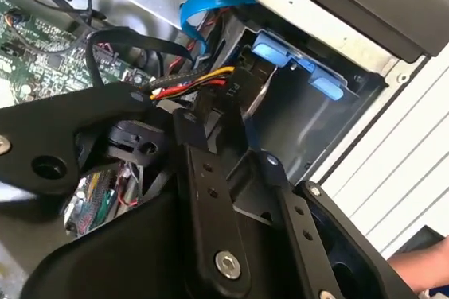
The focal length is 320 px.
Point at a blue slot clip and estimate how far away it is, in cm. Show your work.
Pixel: (267, 48)
Edges: (256, 39), (343, 92)
Size in the image = √((343 - 256)² + (92 - 39)²) = 102 px
True size ≈ 4.8 cm
Distance from the camera = focal length · true size / size in the image = 320 · 4.8 / 102 = 15.1 cm
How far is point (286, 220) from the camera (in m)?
0.09
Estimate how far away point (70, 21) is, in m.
0.28
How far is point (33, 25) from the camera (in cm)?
27.0
